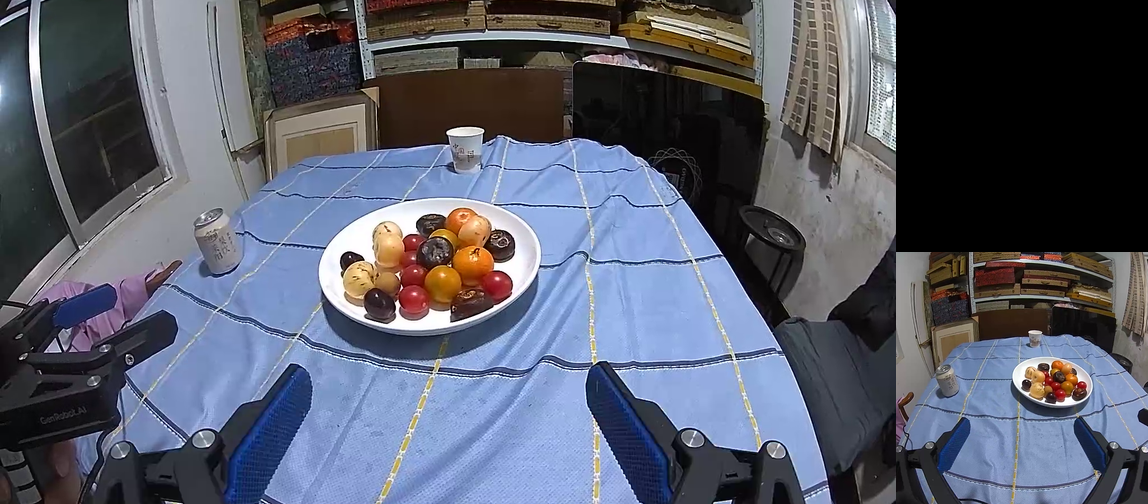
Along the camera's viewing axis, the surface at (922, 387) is 121.3 cm out.
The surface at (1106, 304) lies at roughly 124.9 cm from the camera.
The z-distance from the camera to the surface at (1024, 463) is 20.9 cm.
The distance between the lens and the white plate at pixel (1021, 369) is 44.4 cm.
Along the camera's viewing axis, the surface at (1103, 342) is 150.8 cm out.
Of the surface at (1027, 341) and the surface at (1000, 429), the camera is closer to the surface at (1000, 429).
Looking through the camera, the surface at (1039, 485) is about 16.7 cm away.
